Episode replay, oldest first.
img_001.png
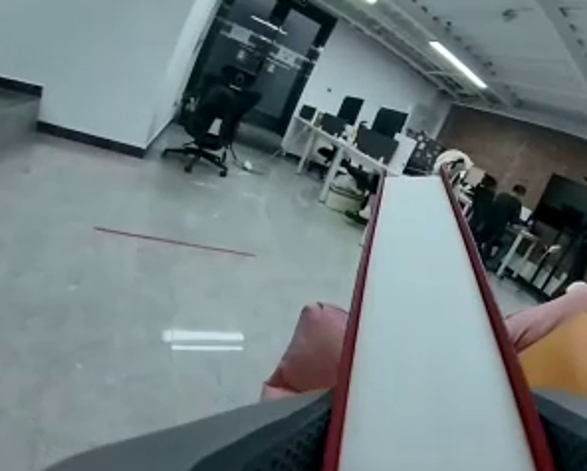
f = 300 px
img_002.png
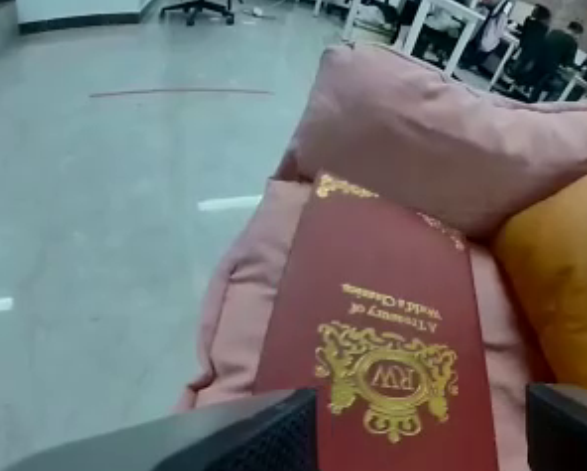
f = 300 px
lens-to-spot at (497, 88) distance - 2.99 m
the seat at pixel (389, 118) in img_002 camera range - 0.28 m
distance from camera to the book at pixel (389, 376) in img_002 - 0.18 m
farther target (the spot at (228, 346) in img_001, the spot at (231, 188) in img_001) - the spot at (231, 188) in img_001
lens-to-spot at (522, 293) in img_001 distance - 2.87 m
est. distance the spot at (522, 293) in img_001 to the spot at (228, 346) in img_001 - 3.43 m
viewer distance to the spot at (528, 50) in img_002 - 2.10 m
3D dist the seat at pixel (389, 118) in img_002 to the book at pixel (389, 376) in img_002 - 0.24 m
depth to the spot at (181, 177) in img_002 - 1.06 m
